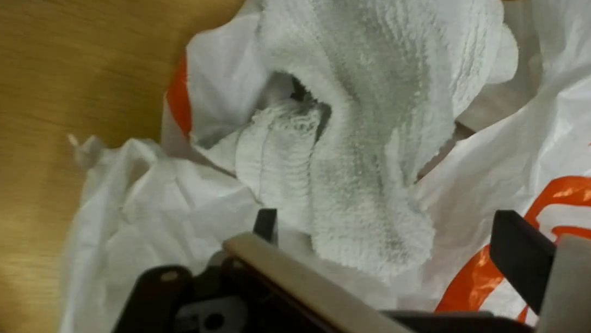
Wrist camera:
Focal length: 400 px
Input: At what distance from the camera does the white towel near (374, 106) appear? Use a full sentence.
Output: The camera sees the white towel near (374, 106) at a depth of 212 mm.
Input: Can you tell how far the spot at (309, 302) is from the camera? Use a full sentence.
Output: The camera sees the spot at (309, 302) at a depth of 88 mm.
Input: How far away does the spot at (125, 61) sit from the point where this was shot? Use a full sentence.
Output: The spot at (125, 61) lies at roughly 234 mm from the camera.
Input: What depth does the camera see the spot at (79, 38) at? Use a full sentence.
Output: The distance from the camera to the spot at (79, 38) is 226 mm.
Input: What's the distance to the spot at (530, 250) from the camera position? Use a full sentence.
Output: In this image, the depth of the spot at (530, 250) is roughly 132 mm.
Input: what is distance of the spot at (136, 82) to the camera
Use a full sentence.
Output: From where the picture was taken, the spot at (136, 82) is about 240 mm away.
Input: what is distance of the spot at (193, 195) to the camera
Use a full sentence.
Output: From the look of it, the spot at (193, 195) is 223 mm from the camera.
